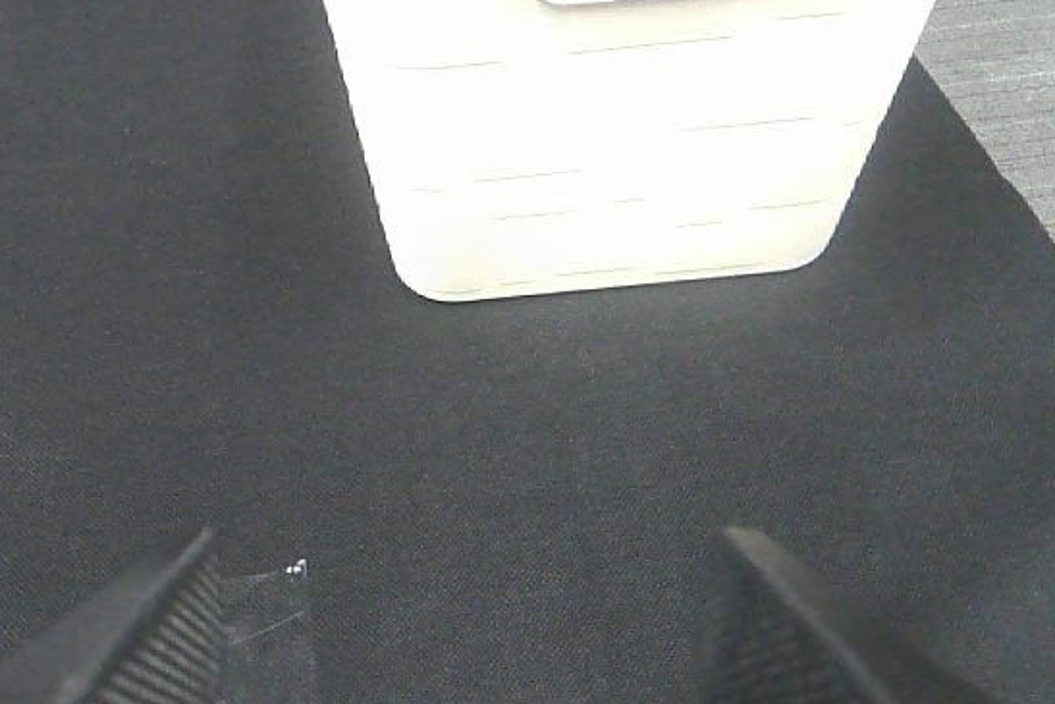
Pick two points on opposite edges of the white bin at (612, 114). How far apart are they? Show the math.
Real size ≈ 21.0 cm
Edge pixels: (351, 110), (886, 110)
Size in the image = 886 - 351 = 535 px
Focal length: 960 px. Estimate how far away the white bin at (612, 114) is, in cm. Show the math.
Distance = focal length * real size / size in the image = 960 * 21.0 / 535 = 37.7 cm
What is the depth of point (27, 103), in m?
0.575
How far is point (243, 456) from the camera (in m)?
0.416
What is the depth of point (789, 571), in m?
0.103
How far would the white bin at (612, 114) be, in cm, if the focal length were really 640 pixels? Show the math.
Distance = focal length * real size / size in the image = 640 * 21.0 / 535 = 25.1 cm
